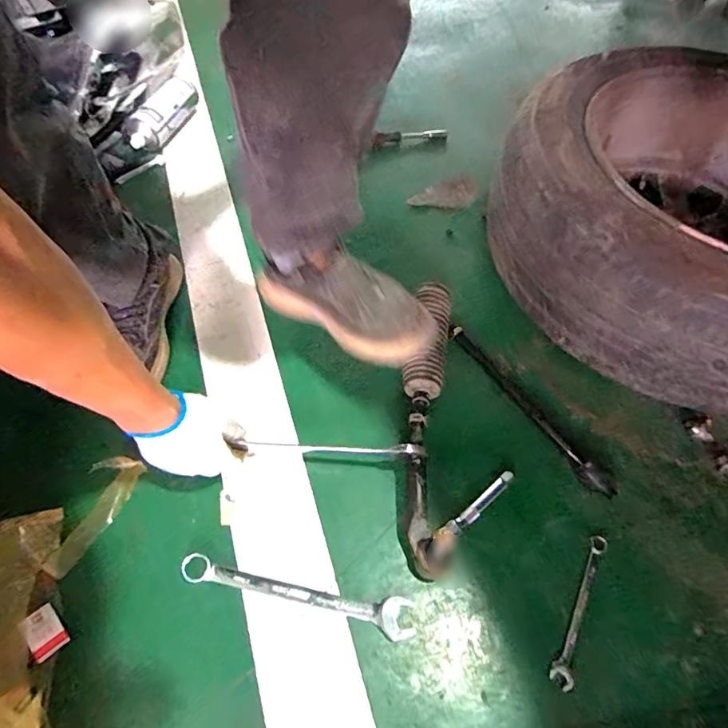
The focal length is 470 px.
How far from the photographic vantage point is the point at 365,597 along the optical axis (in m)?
0.513

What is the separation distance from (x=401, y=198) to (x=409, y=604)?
66.2 centimetres

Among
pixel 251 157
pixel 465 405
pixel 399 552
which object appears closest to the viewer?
pixel 251 157

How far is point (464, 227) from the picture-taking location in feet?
2.748

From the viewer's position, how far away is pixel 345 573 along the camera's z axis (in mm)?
529

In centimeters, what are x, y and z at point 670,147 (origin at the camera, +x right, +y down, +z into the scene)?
(55.4, -39.2, 85.7)

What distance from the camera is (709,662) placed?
492 millimetres

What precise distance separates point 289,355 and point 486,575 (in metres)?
0.382

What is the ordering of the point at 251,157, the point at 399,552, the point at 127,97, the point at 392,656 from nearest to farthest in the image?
1. the point at 251,157
2. the point at 392,656
3. the point at 399,552
4. the point at 127,97

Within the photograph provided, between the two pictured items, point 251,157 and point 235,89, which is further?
point 251,157

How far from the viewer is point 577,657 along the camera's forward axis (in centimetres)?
49.0

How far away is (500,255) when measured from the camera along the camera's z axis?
71.6 cm

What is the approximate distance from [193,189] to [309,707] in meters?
0.802

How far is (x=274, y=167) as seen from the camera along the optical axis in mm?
431

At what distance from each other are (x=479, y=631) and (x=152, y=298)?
570 mm

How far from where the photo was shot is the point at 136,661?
475 mm

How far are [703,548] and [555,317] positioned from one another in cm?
32.5

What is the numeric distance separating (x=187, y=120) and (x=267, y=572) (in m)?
0.862

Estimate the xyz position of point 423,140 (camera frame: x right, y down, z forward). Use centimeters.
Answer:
(12.2, -46.0, 97.4)

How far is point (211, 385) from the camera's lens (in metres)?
0.643

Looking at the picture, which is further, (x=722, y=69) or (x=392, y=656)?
(x=722, y=69)

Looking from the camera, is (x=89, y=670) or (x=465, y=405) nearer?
(x=89, y=670)

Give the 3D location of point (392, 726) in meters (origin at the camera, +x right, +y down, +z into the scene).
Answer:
(0.027, 0.348, 0.456)
